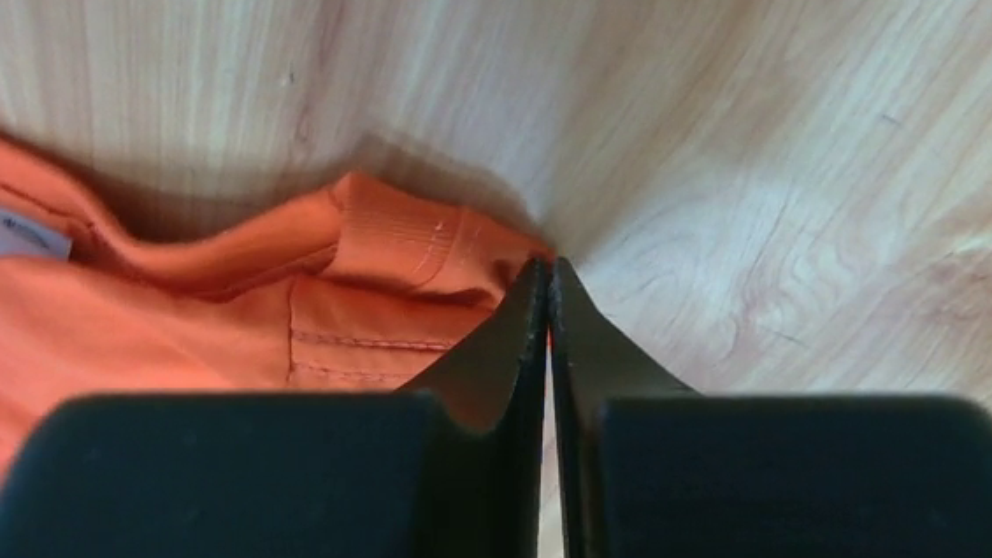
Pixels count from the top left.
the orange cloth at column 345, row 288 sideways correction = 0.047 meters to the left.
